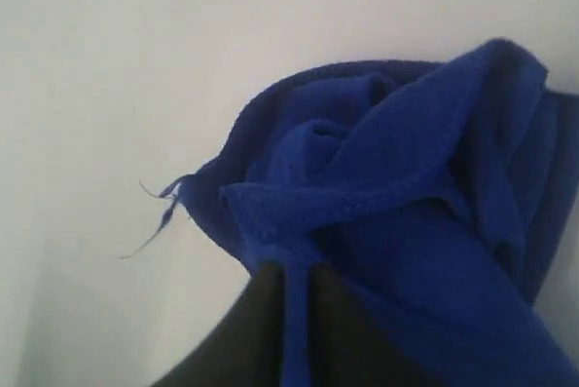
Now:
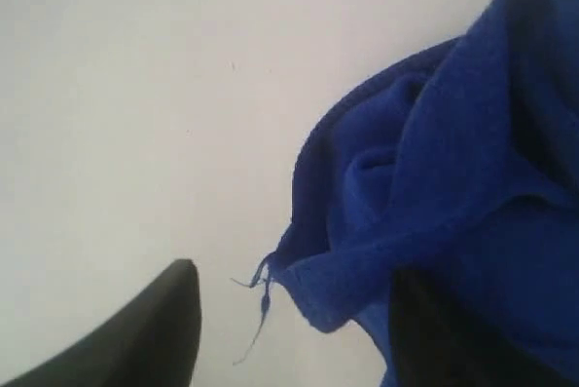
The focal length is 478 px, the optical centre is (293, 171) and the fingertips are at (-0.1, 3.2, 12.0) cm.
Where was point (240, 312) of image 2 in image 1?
[135, 218]
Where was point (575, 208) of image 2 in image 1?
[468, 220]
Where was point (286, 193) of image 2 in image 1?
[225, 127]
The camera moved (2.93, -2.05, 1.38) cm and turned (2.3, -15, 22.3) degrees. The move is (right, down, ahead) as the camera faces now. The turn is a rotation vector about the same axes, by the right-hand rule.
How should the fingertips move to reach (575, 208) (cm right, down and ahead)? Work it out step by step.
In image 1: (468, 220)
Lens distortion: small
Corrected for the turn = (468, 220) rotated by (-2.3, 15, -22.3) degrees = (637, 140)
Parallax in y = 140 - 208 = -68 px
Pixels from centre = 140 - 171 = -31 px
Depth = (focal length * move down - pixels from centre * move ahead) / parallax = (478 * (-2.05) - (-31) * 1.38) / (-68) = (-979.9 - (-42.78)) / (-68) = -937.12 / (-68) = 13.8 cm
Right of the camera = (x - centre x) * depth / focal length = (575 - 293) * 13.8 / 478 = 8.1 cm
Down from the camera = (y - centre y) * depth / focal length = (208 - 171) * 13.8 / 478 = 1.1 cm
From the fingertips = (right, down, depth) - fingertips = (8.1, 1.1, 13.8) - (-0.1, 3.2, 12.0) = (8.2, -2.1, 1.8) cm
Would the fingertips close on that exact spot? no
